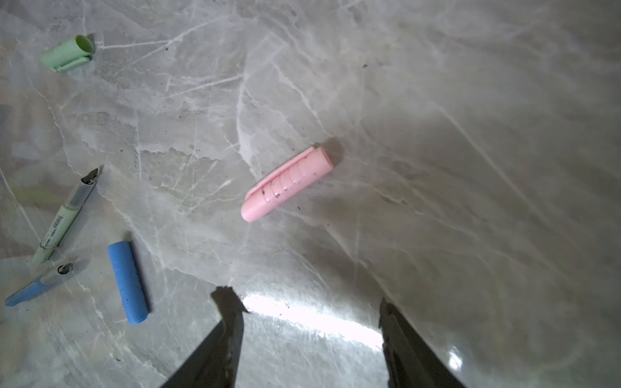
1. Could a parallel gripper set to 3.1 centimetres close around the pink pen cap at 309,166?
yes
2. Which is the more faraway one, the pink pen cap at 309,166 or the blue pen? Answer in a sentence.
The blue pen is the farther one.
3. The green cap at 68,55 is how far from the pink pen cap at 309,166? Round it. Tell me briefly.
Estimated: 24 centimetres.
